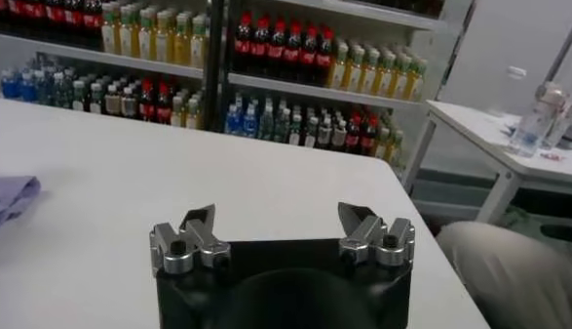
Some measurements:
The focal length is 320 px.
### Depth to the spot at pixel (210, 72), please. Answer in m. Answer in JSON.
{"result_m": 1.32}

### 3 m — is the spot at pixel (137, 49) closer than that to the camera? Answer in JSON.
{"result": true}

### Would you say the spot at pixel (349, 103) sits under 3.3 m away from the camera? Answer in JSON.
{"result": true}

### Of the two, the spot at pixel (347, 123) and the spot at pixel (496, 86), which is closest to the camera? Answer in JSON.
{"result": "spot at pixel (347, 123)"}

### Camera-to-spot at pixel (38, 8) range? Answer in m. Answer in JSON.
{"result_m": 1.28}

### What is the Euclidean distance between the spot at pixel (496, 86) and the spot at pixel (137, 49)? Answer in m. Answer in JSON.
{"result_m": 2.13}

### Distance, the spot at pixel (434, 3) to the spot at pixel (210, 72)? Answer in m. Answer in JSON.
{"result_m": 0.98}

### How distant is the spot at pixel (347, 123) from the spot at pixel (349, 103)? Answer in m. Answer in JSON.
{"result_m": 0.18}

